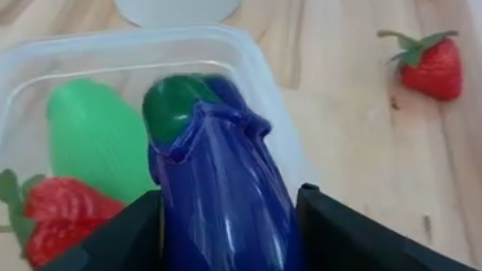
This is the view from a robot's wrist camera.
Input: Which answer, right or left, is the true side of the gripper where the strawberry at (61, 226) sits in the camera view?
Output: left
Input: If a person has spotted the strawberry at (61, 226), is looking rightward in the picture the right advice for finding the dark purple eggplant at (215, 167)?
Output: yes
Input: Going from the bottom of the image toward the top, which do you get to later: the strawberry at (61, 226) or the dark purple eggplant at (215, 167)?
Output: the dark purple eggplant
